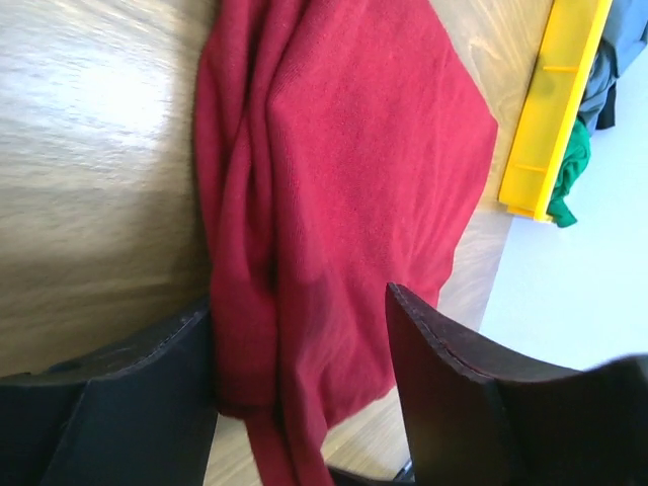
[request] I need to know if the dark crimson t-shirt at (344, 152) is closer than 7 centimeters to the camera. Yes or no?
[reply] No.
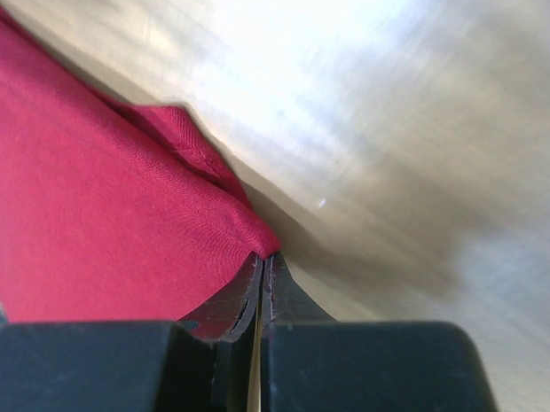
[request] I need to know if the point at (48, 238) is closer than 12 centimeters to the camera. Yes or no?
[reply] No.
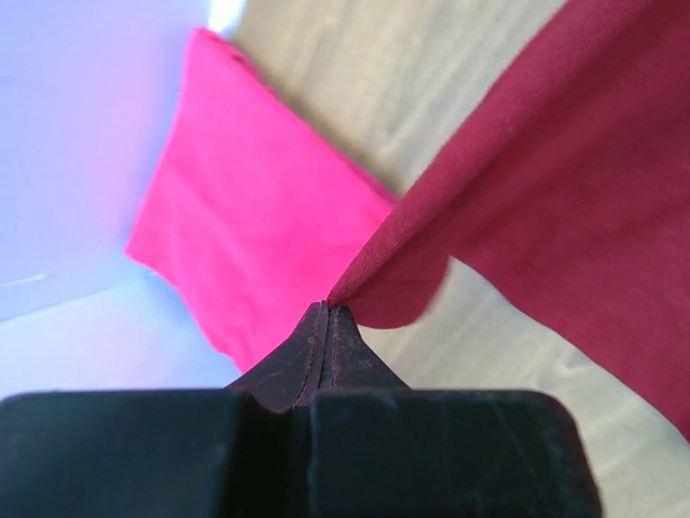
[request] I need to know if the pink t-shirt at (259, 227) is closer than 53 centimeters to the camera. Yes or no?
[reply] Yes.
